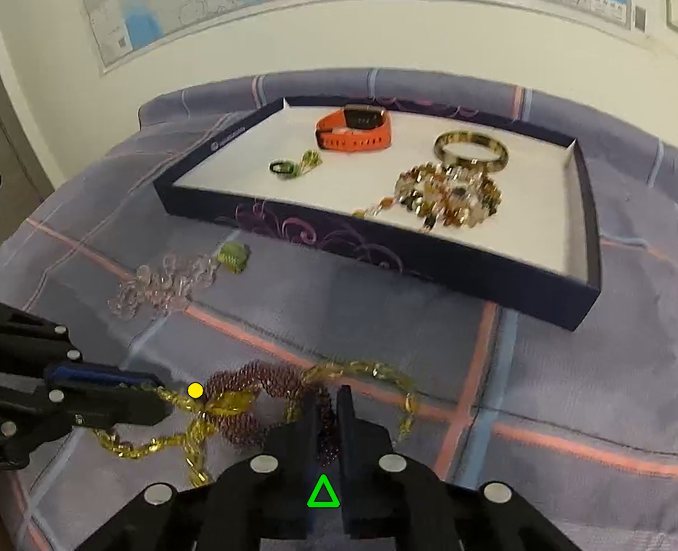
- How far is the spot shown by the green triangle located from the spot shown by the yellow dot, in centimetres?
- 7.5 centimeters
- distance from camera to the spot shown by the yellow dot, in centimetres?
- 14.0 centimeters
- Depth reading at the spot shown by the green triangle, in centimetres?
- 10.5 centimeters
